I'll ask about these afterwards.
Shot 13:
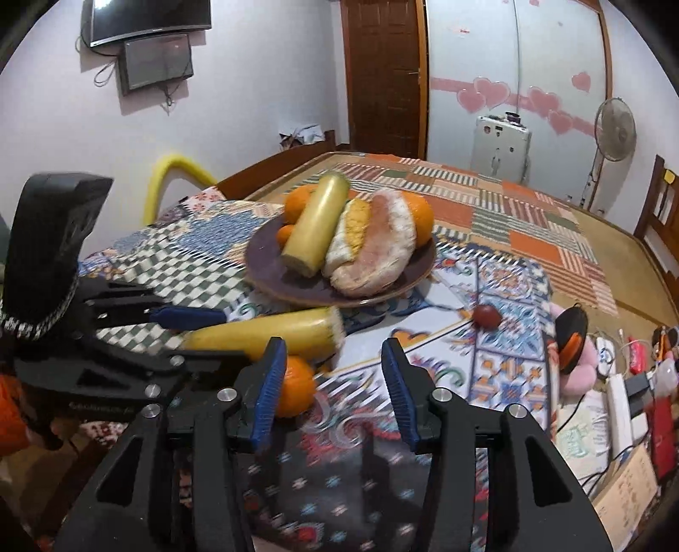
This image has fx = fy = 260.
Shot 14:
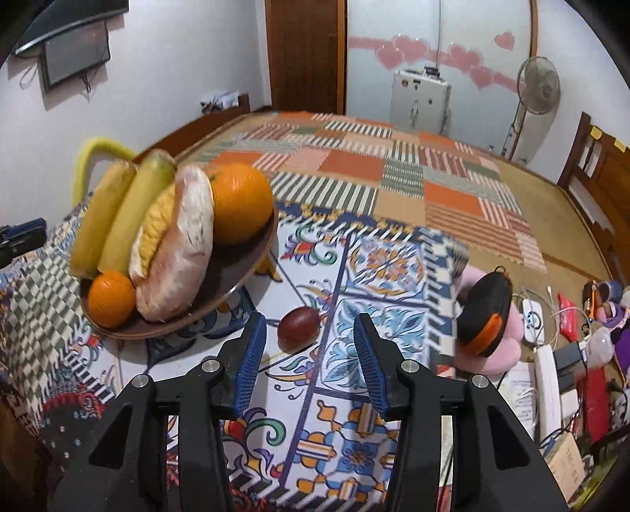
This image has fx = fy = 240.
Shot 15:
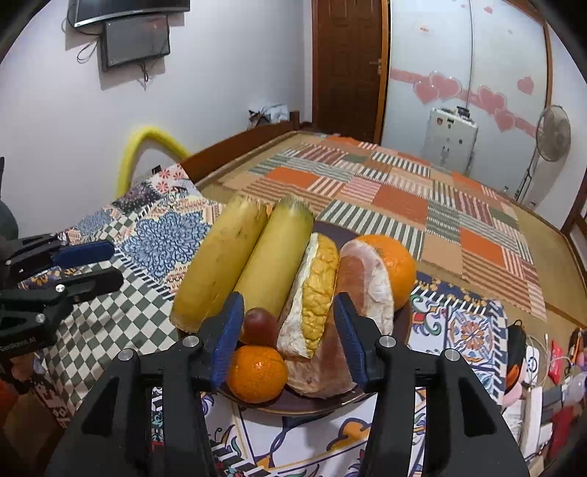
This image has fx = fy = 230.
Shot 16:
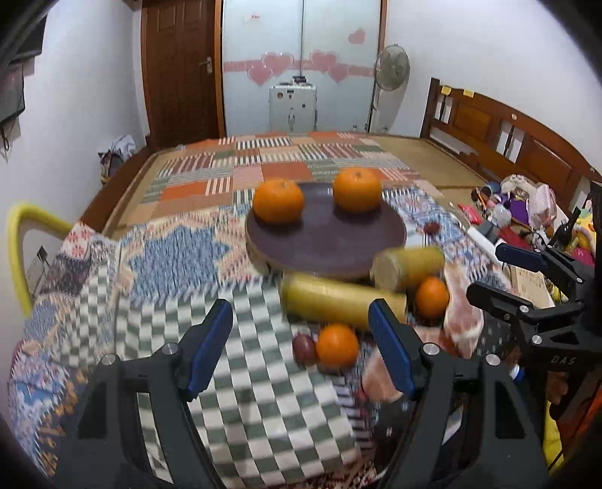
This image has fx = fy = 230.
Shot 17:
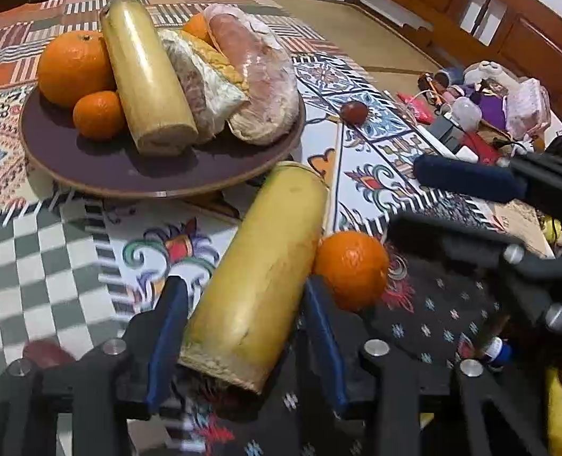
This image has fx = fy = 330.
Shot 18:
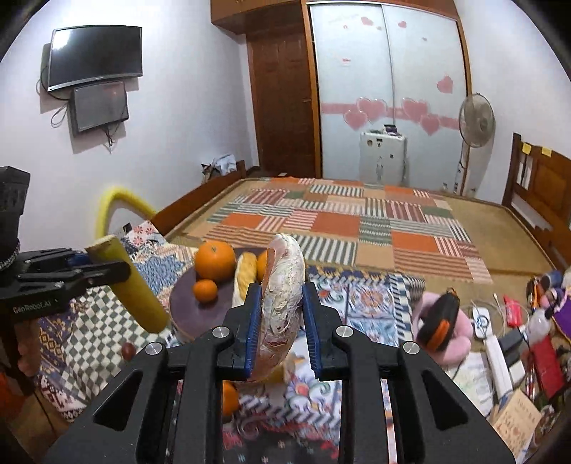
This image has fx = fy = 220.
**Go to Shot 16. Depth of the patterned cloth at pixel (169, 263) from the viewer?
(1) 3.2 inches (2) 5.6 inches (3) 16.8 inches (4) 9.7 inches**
(4) 9.7 inches

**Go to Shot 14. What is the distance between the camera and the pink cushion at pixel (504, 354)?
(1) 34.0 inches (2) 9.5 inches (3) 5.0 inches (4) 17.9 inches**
(2) 9.5 inches

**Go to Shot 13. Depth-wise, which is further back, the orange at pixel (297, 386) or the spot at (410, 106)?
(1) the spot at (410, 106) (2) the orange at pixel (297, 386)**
(1) the spot at (410, 106)

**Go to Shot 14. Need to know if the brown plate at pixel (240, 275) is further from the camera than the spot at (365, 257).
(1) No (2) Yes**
(1) No

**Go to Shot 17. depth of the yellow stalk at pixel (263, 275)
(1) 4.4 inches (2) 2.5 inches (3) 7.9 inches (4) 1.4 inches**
(1) 4.4 inches

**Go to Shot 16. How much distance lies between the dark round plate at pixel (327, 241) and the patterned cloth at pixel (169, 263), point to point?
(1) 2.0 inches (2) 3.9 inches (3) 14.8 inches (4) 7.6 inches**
(4) 7.6 inches

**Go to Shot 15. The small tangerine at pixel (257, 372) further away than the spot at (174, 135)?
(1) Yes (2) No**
(2) No

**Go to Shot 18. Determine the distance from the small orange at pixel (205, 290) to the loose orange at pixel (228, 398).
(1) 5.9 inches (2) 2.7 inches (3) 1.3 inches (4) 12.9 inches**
(1) 5.9 inches

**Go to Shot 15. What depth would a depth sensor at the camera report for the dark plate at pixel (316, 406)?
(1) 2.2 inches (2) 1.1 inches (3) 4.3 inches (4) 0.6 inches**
(3) 4.3 inches

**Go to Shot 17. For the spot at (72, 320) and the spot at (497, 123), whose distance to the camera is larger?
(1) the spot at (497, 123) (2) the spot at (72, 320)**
(1) the spot at (497, 123)

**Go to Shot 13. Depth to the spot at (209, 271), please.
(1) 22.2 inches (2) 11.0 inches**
(2) 11.0 inches

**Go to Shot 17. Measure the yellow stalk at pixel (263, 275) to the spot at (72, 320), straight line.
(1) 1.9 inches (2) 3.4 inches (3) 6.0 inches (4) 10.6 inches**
(2) 3.4 inches

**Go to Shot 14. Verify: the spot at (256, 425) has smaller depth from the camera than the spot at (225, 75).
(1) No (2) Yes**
(2) Yes

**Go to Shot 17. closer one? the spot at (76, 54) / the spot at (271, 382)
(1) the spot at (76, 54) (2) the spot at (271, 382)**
(2) the spot at (271, 382)

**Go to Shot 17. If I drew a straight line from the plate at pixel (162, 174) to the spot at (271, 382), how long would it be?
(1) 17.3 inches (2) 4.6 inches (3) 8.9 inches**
(2) 4.6 inches

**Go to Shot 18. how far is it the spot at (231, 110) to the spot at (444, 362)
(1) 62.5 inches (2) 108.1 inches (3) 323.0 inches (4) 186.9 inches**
(2) 108.1 inches

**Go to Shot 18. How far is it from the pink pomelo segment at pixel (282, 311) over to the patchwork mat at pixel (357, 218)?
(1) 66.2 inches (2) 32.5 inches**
(2) 32.5 inches

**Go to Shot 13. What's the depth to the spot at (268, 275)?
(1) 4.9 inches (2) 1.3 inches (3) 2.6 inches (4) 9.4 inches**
(4) 9.4 inches

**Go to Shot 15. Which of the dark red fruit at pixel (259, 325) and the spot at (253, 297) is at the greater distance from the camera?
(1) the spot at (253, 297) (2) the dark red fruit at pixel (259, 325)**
(1) the spot at (253, 297)

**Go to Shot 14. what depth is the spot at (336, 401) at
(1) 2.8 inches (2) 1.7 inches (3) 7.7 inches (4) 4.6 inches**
(4) 4.6 inches

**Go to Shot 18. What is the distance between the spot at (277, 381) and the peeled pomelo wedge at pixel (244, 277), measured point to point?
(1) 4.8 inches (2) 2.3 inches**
(1) 4.8 inches

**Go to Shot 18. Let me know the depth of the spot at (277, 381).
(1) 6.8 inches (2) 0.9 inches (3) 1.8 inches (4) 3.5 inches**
(1) 6.8 inches

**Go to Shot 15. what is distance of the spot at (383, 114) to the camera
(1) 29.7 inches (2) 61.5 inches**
(2) 61.5 inches

